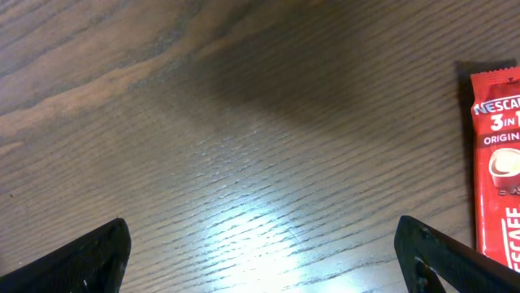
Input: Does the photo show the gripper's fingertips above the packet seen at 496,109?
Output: No.
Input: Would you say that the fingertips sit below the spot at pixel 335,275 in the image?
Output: No.
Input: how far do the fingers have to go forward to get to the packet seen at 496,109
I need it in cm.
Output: Estimated 6.4 centimetres.
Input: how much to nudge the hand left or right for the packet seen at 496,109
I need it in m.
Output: My estimate is 0.127 metres to the right.
